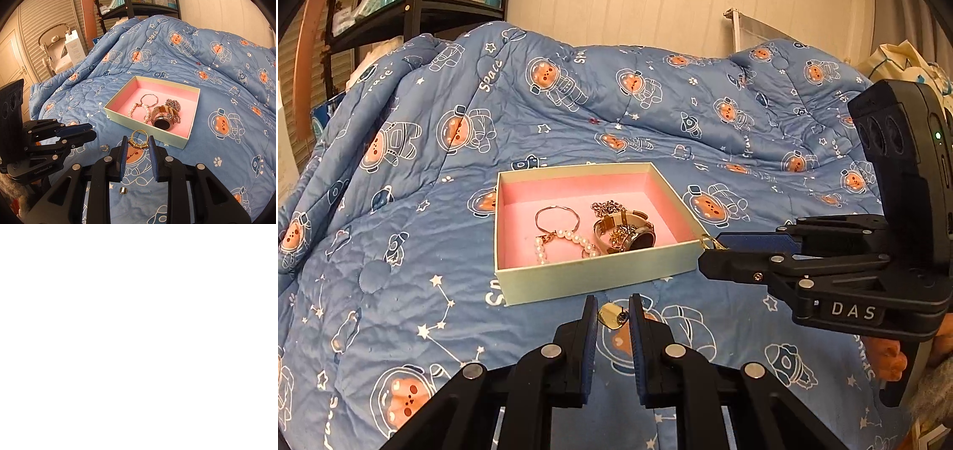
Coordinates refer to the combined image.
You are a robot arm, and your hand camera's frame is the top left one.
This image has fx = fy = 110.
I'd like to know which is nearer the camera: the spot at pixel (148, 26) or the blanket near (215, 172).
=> the blanket near (215, 172)
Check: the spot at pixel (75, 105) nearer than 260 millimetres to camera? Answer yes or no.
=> no
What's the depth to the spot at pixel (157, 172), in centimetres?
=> 6.9 centimetres
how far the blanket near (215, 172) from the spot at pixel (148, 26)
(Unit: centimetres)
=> 55.3 centimetres
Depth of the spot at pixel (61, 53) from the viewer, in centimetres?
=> 102.2 centimetres
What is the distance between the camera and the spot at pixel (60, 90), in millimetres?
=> 422 millimetres
